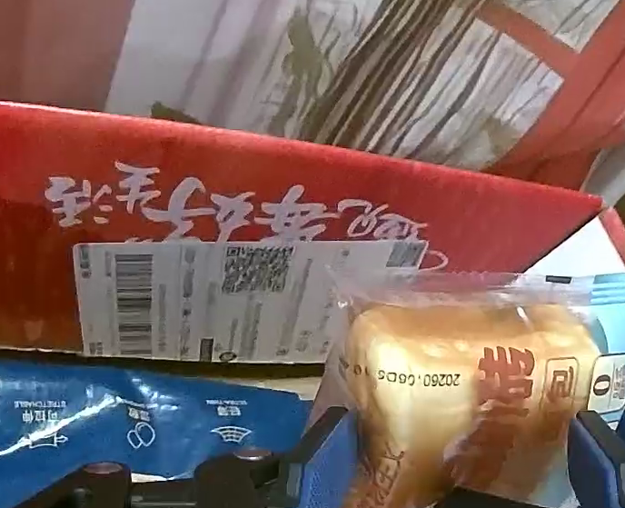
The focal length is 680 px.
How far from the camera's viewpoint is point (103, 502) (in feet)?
0.285

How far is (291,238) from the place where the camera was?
0.228 meters

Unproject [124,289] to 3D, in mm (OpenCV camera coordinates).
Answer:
(-66, 12, 229)

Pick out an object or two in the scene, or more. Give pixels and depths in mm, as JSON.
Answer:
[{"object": "blue packet", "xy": [93, 423], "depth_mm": 196}, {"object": "wrapped bread packet", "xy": [465, 404], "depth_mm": 139}]

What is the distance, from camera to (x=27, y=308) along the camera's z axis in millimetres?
226

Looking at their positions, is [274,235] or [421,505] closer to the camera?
[421,505]

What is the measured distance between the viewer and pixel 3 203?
0.191 m

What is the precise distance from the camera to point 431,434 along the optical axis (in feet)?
0.454

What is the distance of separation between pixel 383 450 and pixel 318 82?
0.309m

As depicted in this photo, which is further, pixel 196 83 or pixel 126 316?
pixel 196 83

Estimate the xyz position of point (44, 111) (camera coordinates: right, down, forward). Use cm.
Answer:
(-7.6, -3.8, 17.5)

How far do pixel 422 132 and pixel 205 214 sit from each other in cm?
27.4

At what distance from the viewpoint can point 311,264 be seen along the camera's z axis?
23.9 centimetres

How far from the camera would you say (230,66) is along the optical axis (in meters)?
0.391

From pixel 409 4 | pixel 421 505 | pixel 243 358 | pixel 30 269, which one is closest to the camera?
pixel 421 505

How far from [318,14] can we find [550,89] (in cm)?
16.5

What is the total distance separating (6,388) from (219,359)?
0.097m

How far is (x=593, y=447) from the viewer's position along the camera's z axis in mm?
109
